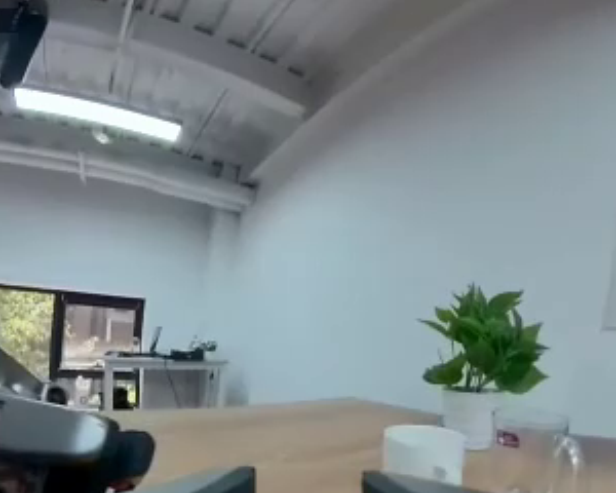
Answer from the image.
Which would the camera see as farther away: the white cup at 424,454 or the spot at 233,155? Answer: The spot at 233,155.
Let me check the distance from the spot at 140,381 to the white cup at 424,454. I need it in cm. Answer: 310.2 centimeters.
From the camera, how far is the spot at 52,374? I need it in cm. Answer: 233.3 centimeters.
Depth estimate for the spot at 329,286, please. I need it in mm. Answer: 1885 millimeters.
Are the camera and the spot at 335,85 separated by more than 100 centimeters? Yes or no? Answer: Yes.
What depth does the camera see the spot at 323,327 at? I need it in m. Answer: 1.850 meters.
